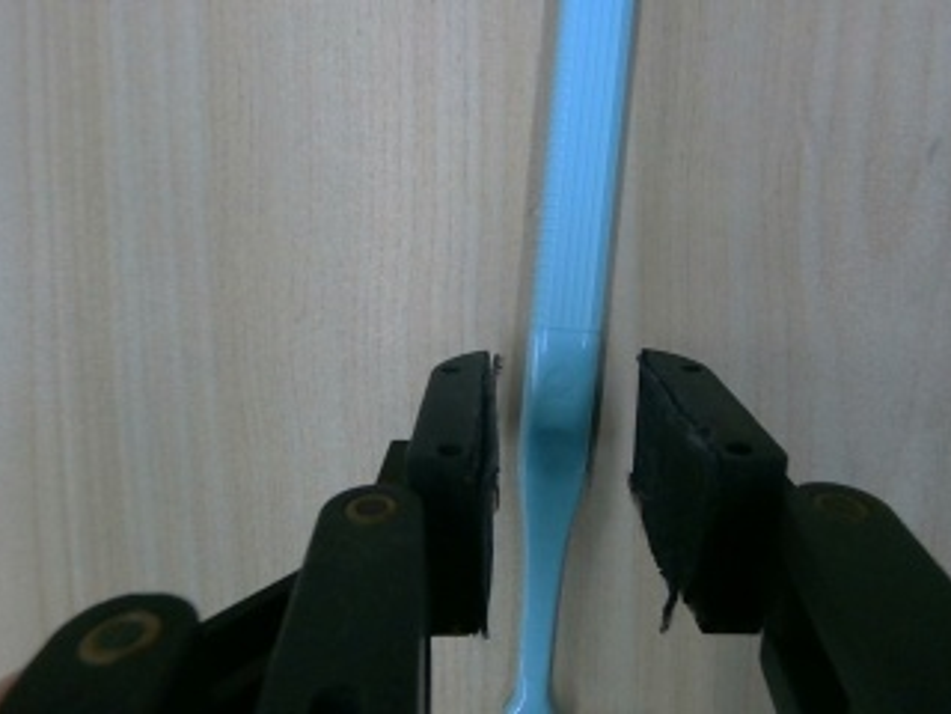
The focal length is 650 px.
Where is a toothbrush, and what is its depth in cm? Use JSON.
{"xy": [554, 415], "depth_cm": 12.1}
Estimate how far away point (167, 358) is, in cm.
12.7
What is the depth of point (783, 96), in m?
0.114
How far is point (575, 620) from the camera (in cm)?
12.7
